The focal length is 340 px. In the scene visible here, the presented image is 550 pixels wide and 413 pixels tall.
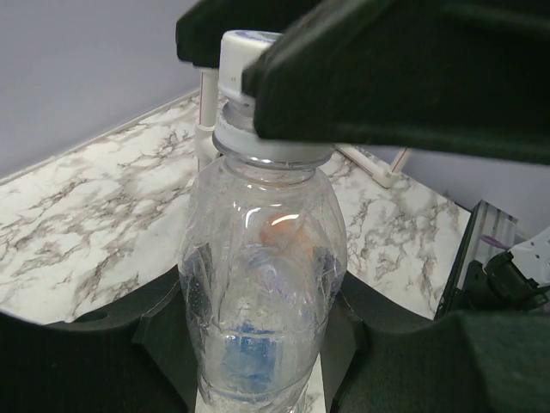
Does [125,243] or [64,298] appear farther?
[125,243]

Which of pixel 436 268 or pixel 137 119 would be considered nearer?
pixel 436 268

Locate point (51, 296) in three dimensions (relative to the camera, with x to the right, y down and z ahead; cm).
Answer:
(-31.4, 11.8, 46.1)

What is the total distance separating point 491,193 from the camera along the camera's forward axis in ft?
2.60

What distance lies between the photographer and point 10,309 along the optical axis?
43.9cm

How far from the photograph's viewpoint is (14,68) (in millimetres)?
499

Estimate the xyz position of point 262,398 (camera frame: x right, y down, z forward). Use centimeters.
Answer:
(-0.5, 5.9, 10.4)

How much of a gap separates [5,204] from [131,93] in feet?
1.06

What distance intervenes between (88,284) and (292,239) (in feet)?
1.63

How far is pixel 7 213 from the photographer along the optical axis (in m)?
0.53

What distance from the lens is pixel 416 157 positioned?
2.809ft

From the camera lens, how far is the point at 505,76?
0.07 m

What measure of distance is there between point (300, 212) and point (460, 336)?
5.3cm

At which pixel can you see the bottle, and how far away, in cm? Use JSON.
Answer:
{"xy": [261, 249], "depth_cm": 8.4}

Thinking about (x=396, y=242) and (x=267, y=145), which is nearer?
(x=267, y=145)

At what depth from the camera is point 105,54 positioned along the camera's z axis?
2.004 feet

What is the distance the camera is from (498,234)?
75.4 centimetres

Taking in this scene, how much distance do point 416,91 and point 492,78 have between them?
0.058ft
